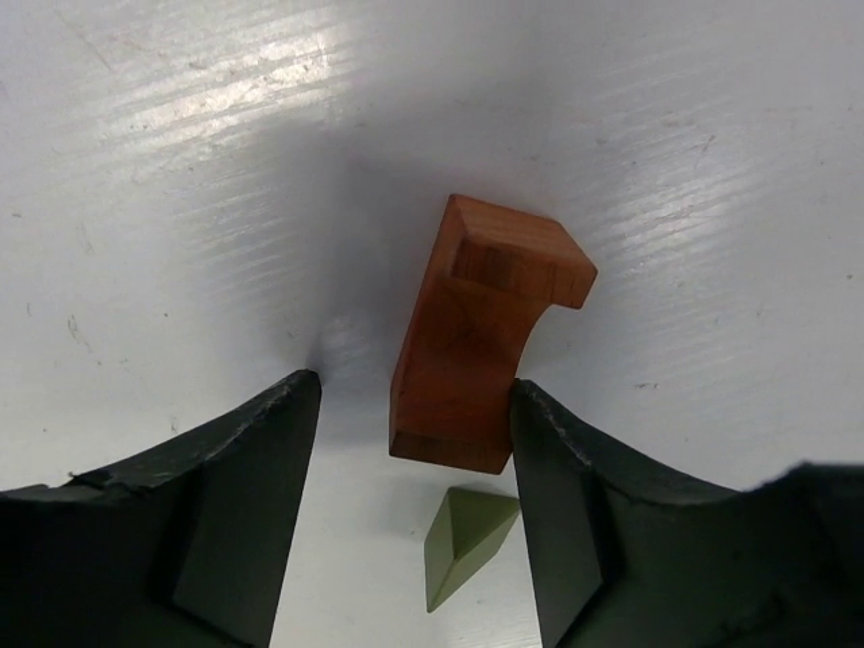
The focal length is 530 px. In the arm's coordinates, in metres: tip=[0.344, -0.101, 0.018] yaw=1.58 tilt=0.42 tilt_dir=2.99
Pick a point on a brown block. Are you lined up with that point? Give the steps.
Brown block: pixel (502, 263)
Going straight down, the gripper lands at: (410, 388)
Error right in the image ≈ 0.018 m
Error up in the image ≈ 0.046 m
Image right, in the arm's axes = (cos(yaw), sin(yaw)) = (cos(1.58), sin(1.58)) = (-0.009, 1.000)
Image up, in the arm's axes = (-sin(yaw), cos(yaw)) = (-1.000, -0.009)
Move = error right × image right + error up × image up = 0.018 × (-0.009, 1.000) + 0.046 × (-1.000, -0.009) = (-0.046, 0.018) m
New position = tip + move = (0.344, -0.101) + (-0.046, 0.018) = (0.298, -0.083) m
Distance to move = √((-0.046)² + 0.018²) = 0.049 m
Lined up (within 0.02 m)? 0.049 ≥ 0.02, so no
